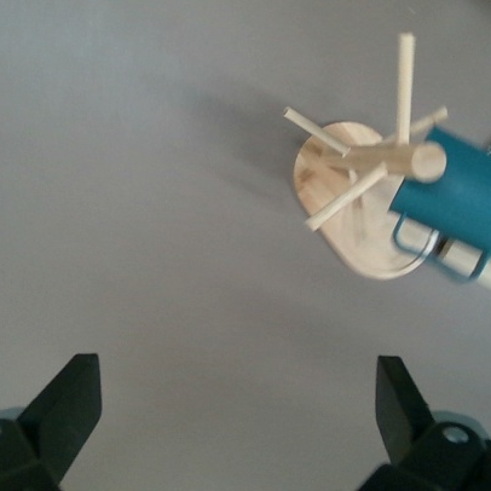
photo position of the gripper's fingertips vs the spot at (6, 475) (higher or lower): Higher.
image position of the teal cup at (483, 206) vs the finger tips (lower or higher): Higher.
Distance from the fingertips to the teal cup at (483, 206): 254 millimetres.
